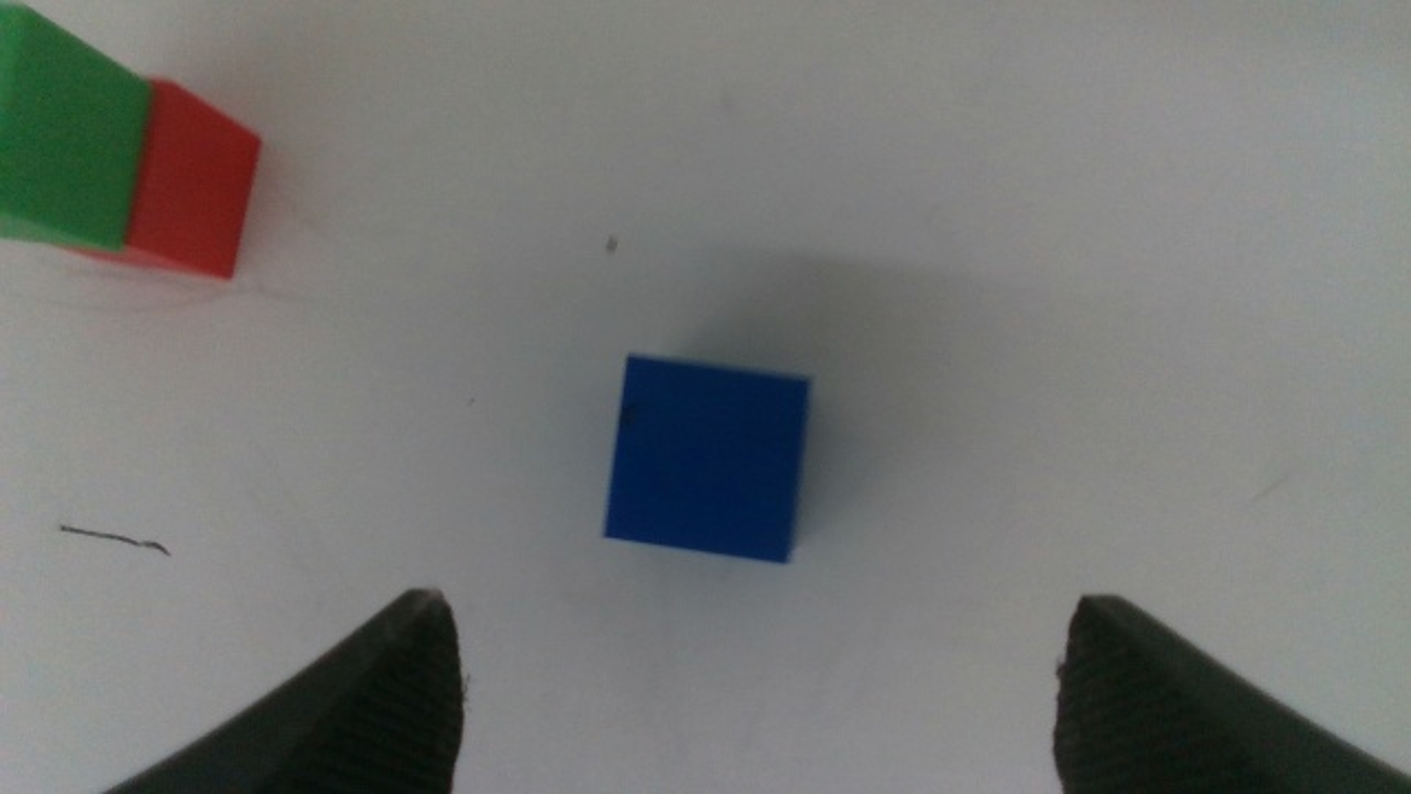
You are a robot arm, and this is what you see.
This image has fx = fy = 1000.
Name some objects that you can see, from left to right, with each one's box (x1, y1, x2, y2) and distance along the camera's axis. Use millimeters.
- green block: [0, 4, 152, 251]; 252 mm
- red block: [82, 79, 260, 278]; 300 mm
- blue cube: [604, 355, 809, 562]; 254 mm

